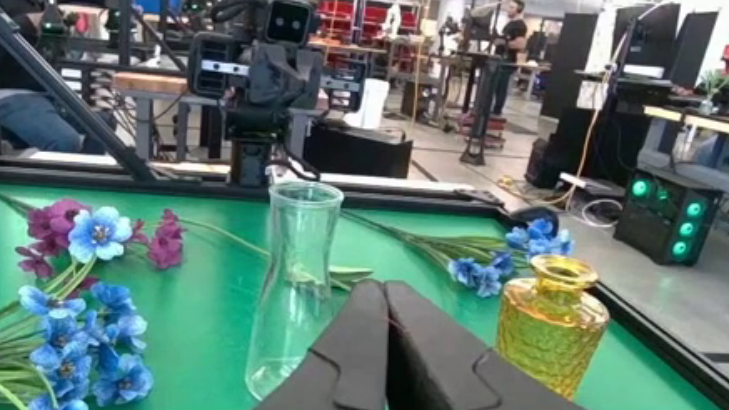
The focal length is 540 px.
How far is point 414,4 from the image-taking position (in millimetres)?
5163

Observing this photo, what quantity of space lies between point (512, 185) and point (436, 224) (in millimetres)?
3547

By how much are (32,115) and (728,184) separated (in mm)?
3524

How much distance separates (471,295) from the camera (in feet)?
1.824

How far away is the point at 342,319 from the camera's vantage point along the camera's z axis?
87 millimetres

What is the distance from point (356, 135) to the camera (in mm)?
2495

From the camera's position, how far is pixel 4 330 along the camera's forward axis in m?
0.327

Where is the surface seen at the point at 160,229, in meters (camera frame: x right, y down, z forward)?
(-0.199, 0.024, 0.510)

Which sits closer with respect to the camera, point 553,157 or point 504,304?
point 504,304

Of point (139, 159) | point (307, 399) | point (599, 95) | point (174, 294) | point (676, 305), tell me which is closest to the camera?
point (307, 399)

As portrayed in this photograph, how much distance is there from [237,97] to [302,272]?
1.059 ft

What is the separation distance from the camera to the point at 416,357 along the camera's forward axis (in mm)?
76

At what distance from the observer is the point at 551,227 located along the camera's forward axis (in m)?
0.638

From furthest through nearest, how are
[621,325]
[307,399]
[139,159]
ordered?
[139,159], [621,325], [307,399]

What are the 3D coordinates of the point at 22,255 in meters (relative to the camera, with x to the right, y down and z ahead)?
(-0.331, 0.049, 0.493)

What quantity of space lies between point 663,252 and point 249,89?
3241mm

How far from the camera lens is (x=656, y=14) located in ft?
12.080

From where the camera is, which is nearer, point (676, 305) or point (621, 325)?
point (621, 325)

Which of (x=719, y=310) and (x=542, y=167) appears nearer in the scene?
(x=719, y=310)

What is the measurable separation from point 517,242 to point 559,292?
0.245m

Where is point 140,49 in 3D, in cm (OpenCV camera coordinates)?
(-95.2, -66.3, 223.6)

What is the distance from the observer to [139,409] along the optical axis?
32.7 cm

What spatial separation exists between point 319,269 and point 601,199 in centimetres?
397.7
